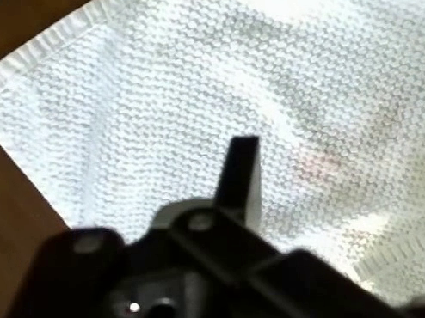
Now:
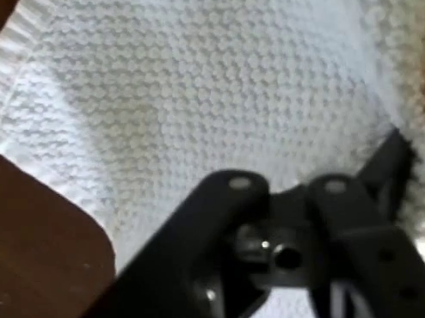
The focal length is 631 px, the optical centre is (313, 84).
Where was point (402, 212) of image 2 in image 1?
on the gripper
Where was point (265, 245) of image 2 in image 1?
on the gripper
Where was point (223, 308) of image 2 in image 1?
on the gripper
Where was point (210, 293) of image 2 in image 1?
on the gripper
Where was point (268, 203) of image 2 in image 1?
on the gripper
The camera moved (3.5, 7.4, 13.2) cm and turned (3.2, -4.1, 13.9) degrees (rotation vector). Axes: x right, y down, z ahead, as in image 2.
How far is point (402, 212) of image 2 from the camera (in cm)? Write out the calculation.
In image 1: it moves with the camera, so can't triangulate
Estimated depth ≈ 11.8 cm
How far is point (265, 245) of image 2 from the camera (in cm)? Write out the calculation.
In image 1: it moves with the camera, so can't triangulate
Estimated depth ≈ 10.8 cm
